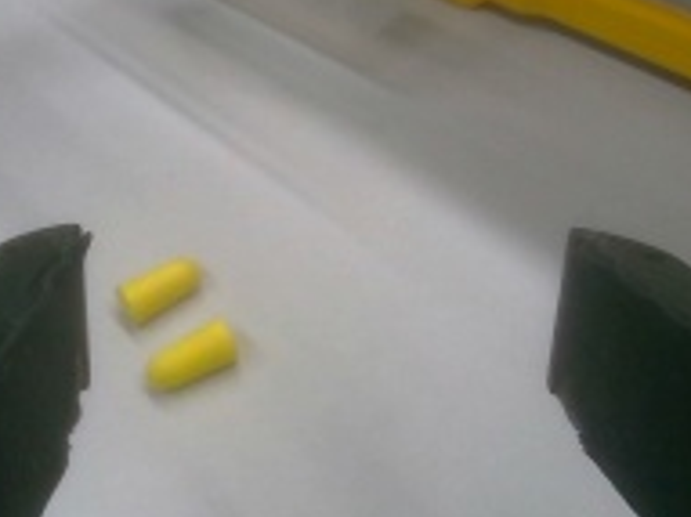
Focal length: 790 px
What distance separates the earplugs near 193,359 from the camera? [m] Approx. 0.205 m.
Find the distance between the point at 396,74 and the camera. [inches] Approx. 11.6 in.
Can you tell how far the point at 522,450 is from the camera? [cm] Approx. 20.1 cm.
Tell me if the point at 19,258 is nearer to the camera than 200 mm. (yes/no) Yes.
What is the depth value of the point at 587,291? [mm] Approx. 96 mm.
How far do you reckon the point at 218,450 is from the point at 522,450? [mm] Approx. 75 mm.
